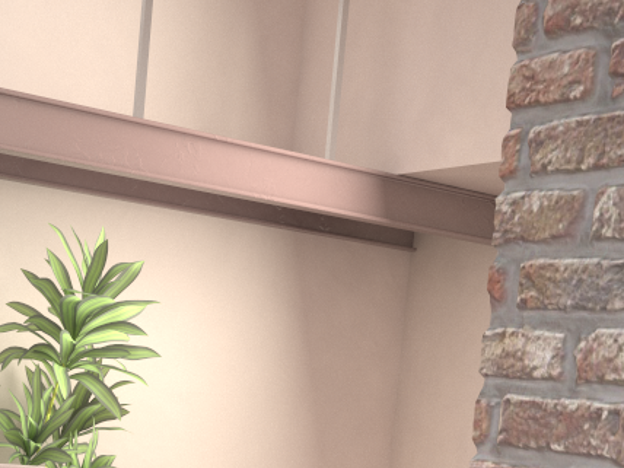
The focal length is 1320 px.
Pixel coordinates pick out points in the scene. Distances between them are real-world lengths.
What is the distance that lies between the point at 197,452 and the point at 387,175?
4.91 ft

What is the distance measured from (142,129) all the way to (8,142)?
526 mm

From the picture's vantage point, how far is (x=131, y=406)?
5753 mm

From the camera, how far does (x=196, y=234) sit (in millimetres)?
5978

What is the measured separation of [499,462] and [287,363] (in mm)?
4690

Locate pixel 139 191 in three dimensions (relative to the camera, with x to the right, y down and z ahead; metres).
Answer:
(-0.74, -0.17, 5.82)

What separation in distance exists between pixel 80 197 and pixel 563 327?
172 inches

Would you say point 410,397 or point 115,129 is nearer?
point 115,129

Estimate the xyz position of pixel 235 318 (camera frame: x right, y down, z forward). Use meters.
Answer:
(-0.35, 0.39, 6.07)

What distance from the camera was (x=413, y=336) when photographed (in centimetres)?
654

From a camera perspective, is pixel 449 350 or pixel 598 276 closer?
pixel 598 276

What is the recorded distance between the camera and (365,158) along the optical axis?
5.91 metres

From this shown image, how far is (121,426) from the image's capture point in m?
5.72

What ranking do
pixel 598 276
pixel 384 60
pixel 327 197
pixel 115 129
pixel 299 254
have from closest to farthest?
1. pixel 598 276
2. pixel 115 129
3. pixel 327 197
4. pixel 384 60
5. pixel 299 254

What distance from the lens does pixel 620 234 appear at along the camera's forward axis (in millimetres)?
1451

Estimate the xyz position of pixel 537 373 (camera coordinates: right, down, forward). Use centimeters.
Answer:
(26, 16, 152)

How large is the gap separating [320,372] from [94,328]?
164 centimetres

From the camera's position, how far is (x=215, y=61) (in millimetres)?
6190

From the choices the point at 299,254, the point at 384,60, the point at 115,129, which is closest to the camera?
the point at 115,129

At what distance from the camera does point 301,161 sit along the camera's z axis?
215 inches

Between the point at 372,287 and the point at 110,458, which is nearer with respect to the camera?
the point at 110,458

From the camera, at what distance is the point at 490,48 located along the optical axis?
210 inches

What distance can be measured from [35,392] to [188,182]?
994mm
